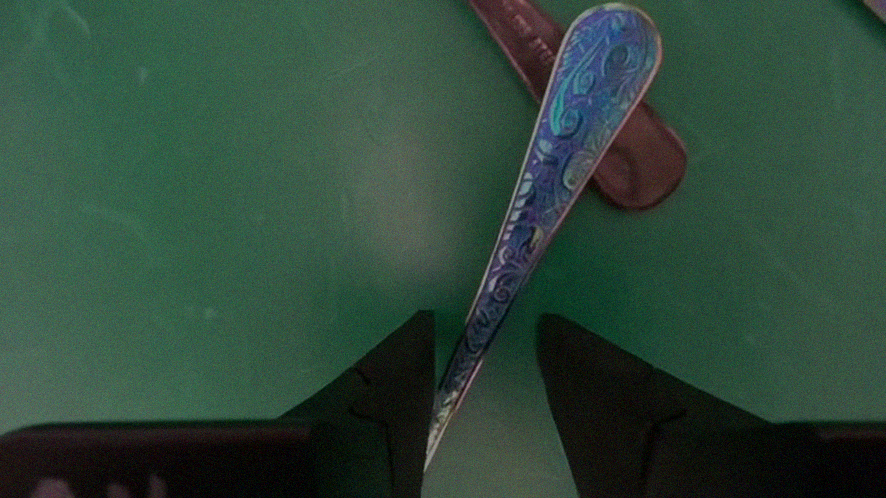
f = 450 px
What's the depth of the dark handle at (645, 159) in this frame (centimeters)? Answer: 9.0
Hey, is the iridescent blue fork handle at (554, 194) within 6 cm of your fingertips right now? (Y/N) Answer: Y
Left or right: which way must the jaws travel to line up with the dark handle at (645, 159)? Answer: right
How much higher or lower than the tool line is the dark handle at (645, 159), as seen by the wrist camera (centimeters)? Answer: up by 4.2
